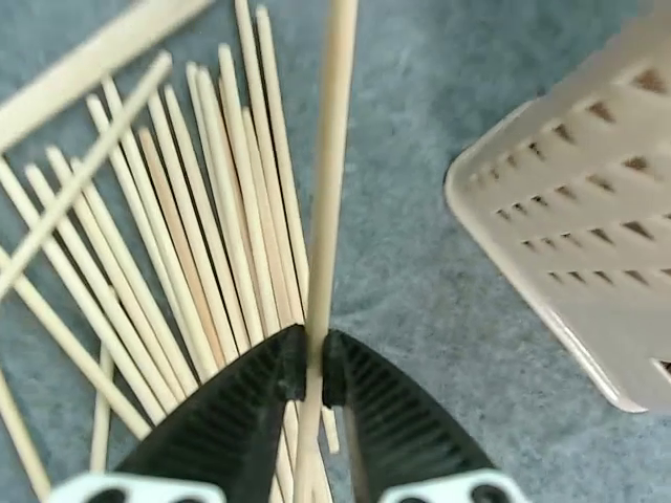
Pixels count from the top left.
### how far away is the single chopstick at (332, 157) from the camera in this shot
I'd say 105 millimetres.

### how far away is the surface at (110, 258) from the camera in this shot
I'd say 196 millimetres.

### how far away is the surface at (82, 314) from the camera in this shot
I'd say 197 millimetres.

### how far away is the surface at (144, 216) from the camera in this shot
I'd say 199 millimetres.

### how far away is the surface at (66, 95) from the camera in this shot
I'd say 197 millimetres.

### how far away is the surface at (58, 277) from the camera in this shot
I'd say 198 millimetres.

